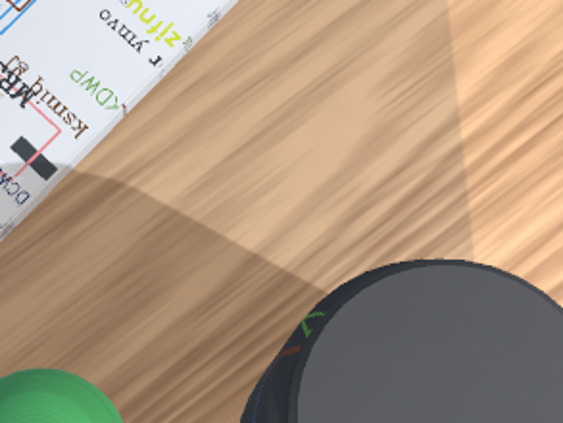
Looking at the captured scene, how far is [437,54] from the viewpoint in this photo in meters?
0.55

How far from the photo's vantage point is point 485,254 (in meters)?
0.54

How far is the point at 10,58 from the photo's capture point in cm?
52.2

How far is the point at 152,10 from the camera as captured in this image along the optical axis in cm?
53.1

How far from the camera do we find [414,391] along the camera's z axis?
1.240 feet

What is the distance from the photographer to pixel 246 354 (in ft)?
1.71

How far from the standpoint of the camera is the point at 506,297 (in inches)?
15.18

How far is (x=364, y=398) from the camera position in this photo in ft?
1.23
